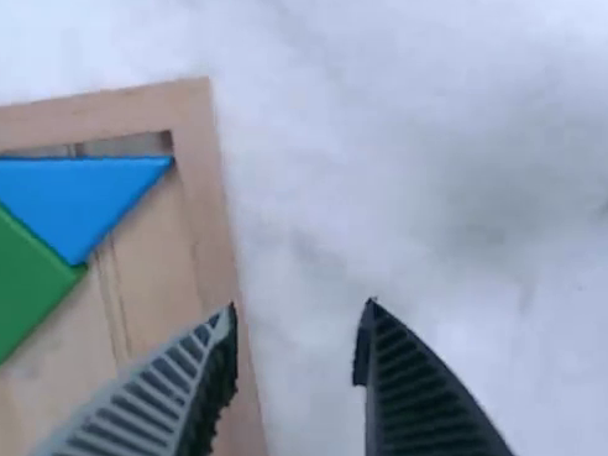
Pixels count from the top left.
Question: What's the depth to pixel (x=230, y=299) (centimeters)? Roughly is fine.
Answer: approx. 14 cm

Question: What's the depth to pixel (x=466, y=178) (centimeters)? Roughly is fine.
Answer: approx. 13 cm

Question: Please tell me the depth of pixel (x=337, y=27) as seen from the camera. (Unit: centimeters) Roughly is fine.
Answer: approx. 12 cm

